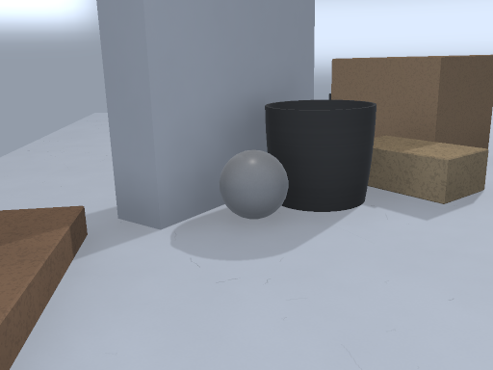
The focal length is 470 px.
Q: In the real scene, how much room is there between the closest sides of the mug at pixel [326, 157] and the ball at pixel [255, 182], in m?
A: 0.005
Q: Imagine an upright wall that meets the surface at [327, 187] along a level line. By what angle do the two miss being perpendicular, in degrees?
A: 84
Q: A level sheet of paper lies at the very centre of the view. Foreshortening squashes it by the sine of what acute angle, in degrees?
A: 15
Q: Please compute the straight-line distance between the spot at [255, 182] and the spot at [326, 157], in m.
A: 0.052
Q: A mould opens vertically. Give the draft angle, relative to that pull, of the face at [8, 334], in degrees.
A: 0
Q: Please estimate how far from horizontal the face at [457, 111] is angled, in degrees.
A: 90
